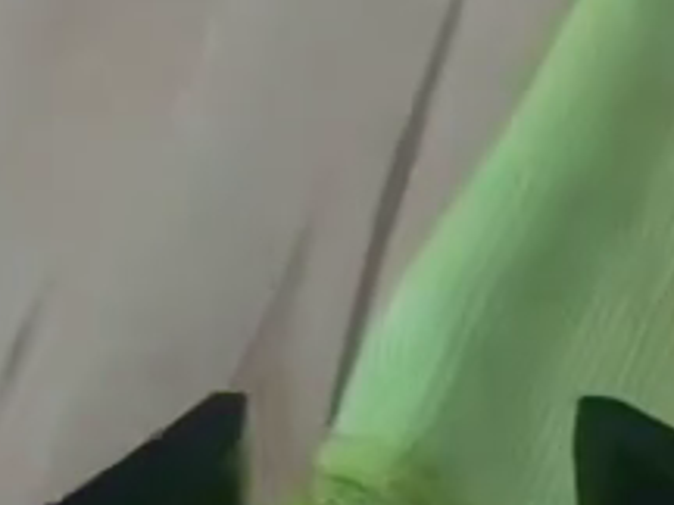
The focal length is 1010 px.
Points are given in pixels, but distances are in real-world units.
Between the spot at [472, 260] and the spot at [466, 126], how far is it? Reply in plain English. Answer: Just about 3.5 centimeters.
Between the spot at [198, 216] and the spot at [285, 126], how far is it? Reply in plain English. Answer: Just about 2.2 centimeters.
Between the spot at [332, 10] and the spot at [269, 425], how far is it? Reply in plain English. Answer: Just about 7.7 centimeters.
Estimate how far from the lens the spot at [285, 126] is. Reply in plain English. Answer: The spot at [285, 126] sits about 17.9 centimeters away.
What's the camera's distance to the spot at [332, 10]? Reply in plain English. Answer: Its depth is about 18.6 centimeters.
What's the depth to the spot at [472, 260]? Reply in plain English. Answer: Looks like 14.9 centimeters.
Which one's further back, the spot at [335, 425] or the spot at [466, 126]? Reply in plain English. Answer: The spot at [466, 126] is the more distant one.
How far is the spot at [198, 216] from me, looking through this camera? Reply in plain English. Answer: Maybe 17.5 centimeters.
